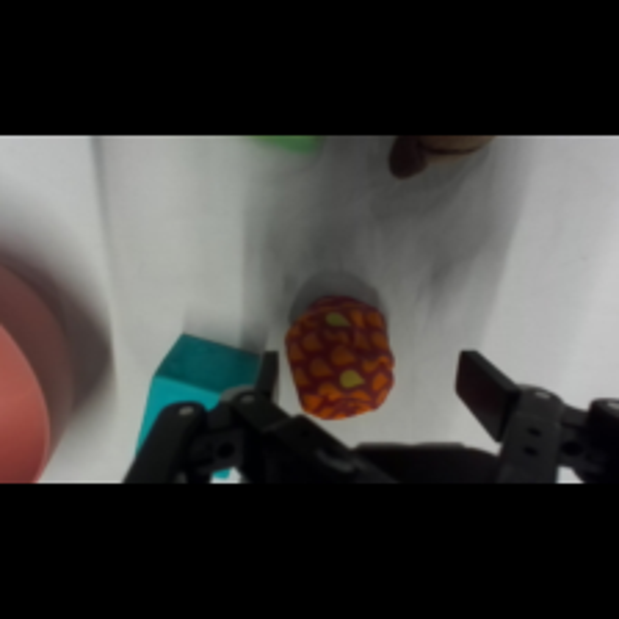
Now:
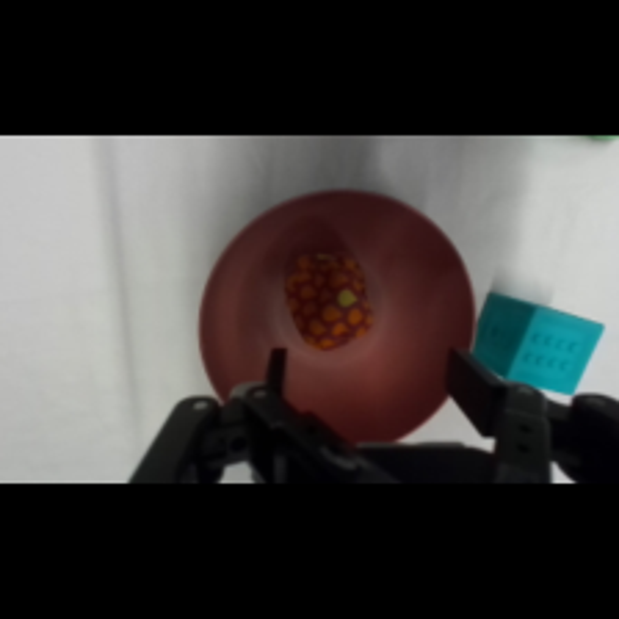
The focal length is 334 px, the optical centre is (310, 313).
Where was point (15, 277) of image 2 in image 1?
out of view
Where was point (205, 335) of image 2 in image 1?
out of view
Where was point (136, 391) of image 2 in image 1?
out of view
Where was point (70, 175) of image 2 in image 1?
out of view
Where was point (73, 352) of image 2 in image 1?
out of view
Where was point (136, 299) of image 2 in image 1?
out of view
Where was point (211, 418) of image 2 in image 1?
on the gripper
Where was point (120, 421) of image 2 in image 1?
out of view
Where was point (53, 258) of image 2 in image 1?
out of view
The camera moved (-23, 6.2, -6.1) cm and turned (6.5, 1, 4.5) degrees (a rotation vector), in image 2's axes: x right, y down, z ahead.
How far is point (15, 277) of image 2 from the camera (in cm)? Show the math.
In image 1: out of view, so can't triangulate
Estimated depth ≈ 24.6 cm
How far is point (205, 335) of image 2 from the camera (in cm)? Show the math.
In image 1: out of view, so can't triangulate
Estimated depth ≈ 21.3 cm
